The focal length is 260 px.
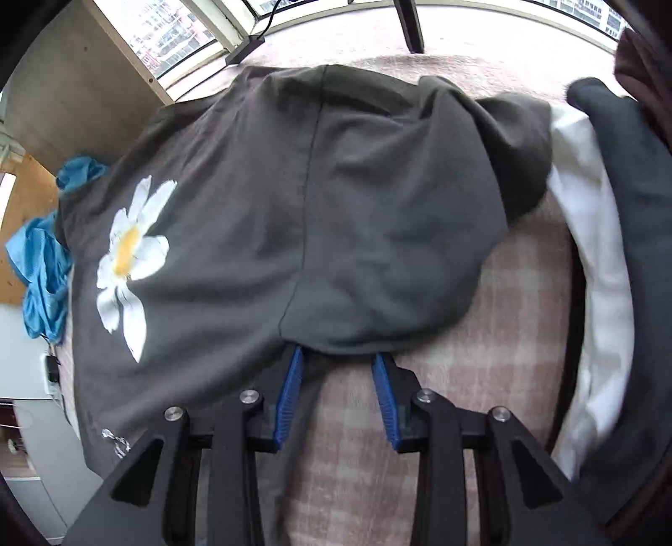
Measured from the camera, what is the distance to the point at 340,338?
0.125 metres

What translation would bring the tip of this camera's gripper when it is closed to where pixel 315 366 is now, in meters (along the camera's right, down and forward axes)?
(-0.011, 0.010, 0.005)

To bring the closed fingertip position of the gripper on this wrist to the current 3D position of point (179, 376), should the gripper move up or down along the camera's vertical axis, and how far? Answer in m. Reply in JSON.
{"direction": "down", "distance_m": 0.031}

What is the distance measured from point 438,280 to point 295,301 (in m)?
0.075

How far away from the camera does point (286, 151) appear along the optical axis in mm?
163

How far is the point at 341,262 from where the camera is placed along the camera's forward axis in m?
0.135

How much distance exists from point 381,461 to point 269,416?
0.278 ft

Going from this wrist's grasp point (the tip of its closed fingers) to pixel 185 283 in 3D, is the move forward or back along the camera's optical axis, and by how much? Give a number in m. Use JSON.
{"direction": "forward", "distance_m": 0.032}

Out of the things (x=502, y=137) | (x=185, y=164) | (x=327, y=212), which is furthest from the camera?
(x=185, y=164)

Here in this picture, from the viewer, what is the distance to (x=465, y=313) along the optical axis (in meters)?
0.119

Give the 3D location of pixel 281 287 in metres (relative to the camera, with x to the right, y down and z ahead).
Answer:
(-0.030, 0.004, 0.148)

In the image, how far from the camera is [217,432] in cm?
6.1

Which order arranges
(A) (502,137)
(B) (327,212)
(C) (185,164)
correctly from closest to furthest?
(A) (502,137)
(B) (327,212)
(C) (185,164)

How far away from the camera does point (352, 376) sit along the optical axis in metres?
0.131

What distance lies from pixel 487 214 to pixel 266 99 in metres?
0.186

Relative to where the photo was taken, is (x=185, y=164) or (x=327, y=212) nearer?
(x=327, y=212)

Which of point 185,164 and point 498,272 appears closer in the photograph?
point 498,272

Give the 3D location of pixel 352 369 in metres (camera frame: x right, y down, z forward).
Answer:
(0.010, 0.047, 0.132)

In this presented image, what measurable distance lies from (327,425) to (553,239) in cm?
16.8

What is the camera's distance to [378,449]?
118mm

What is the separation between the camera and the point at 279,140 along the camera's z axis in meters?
0.165

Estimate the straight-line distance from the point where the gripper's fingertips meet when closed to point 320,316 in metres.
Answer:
0.020

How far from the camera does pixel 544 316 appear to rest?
0.341 ft

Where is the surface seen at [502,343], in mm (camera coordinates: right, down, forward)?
(87, 32, 110)

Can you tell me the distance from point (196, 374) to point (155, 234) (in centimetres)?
13.6

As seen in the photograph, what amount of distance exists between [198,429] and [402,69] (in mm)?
285
